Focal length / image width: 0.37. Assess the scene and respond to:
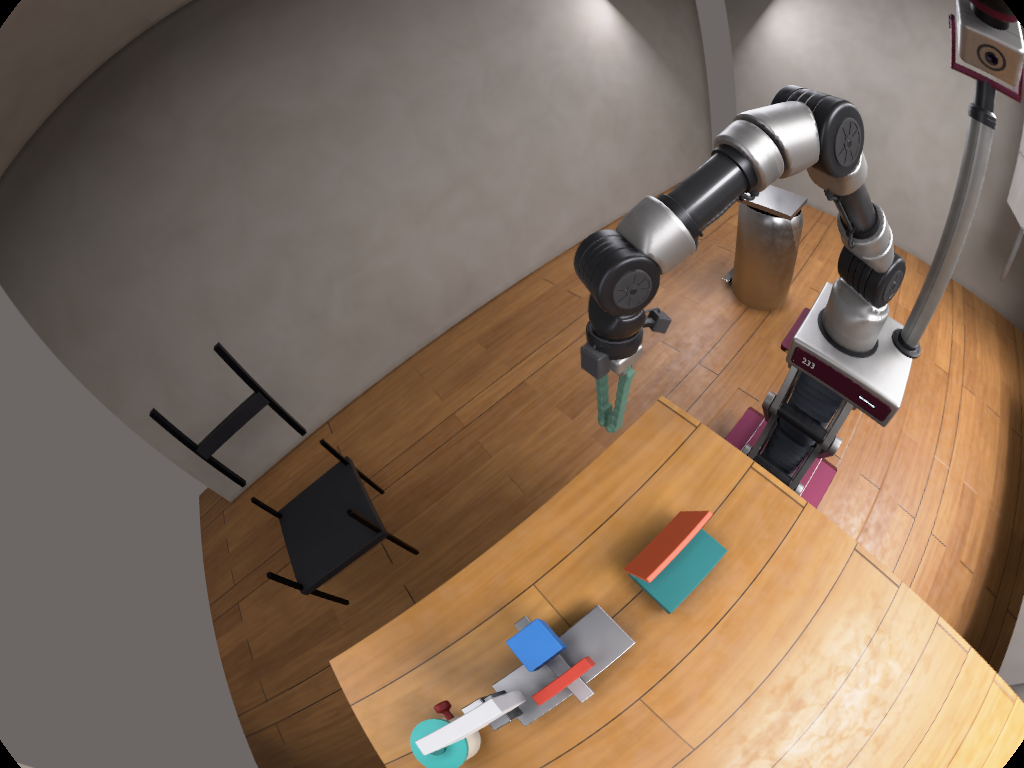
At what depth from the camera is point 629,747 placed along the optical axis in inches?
14.49

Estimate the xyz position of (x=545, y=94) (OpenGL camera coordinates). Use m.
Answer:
(0.239, 2.063, -2.120)

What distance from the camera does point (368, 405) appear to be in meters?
2.480

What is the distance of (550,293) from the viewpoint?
2708 mm

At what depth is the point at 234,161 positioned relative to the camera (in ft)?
4.338

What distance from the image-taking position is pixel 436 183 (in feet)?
6.897

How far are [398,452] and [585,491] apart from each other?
167.9cm

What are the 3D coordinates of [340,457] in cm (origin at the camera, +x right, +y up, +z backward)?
(-71.1, -30.5, -142.9)

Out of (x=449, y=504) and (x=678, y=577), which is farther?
(x=449, y=504)

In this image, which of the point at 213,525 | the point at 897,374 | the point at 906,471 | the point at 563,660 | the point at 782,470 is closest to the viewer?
the point at 563,660

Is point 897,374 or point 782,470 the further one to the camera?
point 782,470

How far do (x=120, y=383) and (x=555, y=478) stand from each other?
2.639m

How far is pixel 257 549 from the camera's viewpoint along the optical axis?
1.925 meters

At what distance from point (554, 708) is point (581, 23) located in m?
3.565

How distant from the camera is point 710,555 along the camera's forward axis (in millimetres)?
508

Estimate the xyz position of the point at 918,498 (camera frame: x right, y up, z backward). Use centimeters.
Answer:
(203.5, -57.3, -101.5)

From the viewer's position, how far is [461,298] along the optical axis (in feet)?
8.840

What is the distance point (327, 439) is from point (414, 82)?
2.372 meters

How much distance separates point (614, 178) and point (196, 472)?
13.521 ft

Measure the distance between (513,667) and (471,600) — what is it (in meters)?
0.149

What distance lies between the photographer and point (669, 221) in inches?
12.33

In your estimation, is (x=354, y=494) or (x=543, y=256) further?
(x=543, y=256)

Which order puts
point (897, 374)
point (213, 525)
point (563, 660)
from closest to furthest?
1. point (563, 660)
2. point (897, 374)
3. point (213, 525)
